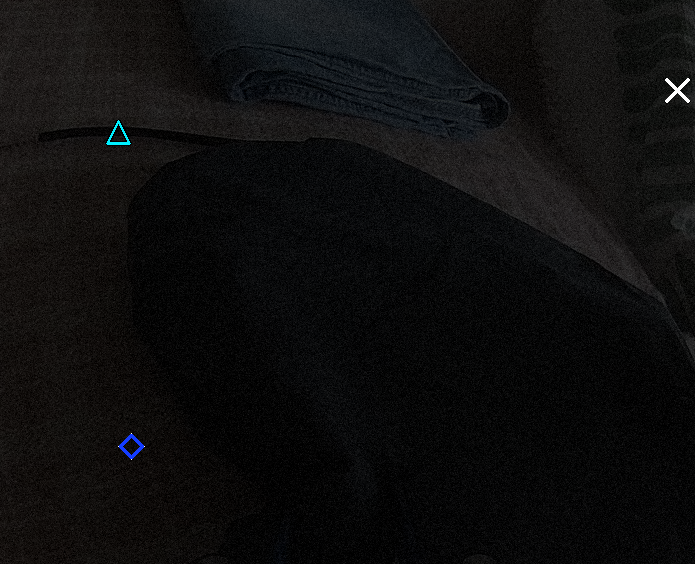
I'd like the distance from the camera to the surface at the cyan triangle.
185 mm
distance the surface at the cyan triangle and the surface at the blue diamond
145 mm
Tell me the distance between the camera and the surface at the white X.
404 mm
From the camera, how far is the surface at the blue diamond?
111 mm
